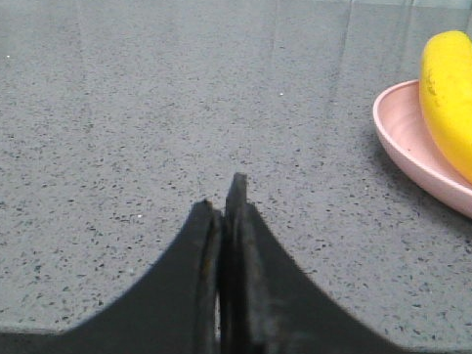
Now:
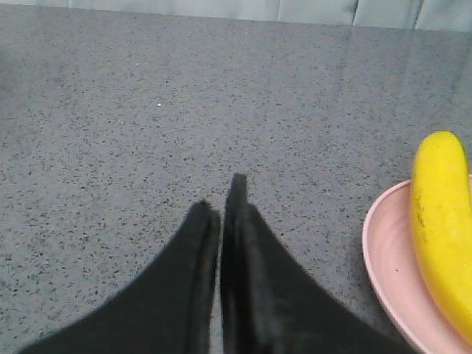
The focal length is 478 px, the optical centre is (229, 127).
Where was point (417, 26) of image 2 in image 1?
[415, 3]
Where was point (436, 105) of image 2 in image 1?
hidden
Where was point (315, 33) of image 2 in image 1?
[315, 6]
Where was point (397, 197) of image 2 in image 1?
[406, 94]
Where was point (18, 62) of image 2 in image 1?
[22, 16]
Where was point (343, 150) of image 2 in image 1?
[348, 76]
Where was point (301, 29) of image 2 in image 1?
[301, 4]
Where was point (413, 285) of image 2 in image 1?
[427, 157]
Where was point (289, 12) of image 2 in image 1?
out of view
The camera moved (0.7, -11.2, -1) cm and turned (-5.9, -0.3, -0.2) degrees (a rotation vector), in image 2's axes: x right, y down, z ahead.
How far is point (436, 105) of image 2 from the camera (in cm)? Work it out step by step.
Same point in image 1: hidden, so can't triangulate
Depth ≈ 52.7 cm
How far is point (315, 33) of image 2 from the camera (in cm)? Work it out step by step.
Same point in image 1: (315, 6)
Lens distortion: small
Without the rotation = (315, 6) rotated by (5.9, 0.3, 0.2) degrees = (321, -48)
Parallax in y = -48 - 33 = -81 px
Pixels from centre = -48 - 127 = -175 px
Depth = (focal length * move down - pixels from centre * move ahead) / parallax = (478 * (-11.2) - (-175) * (-1)) / (-81) = (-5353.6 - 175) / (-81) = -5528.6 / (-81) = 68.3 cm
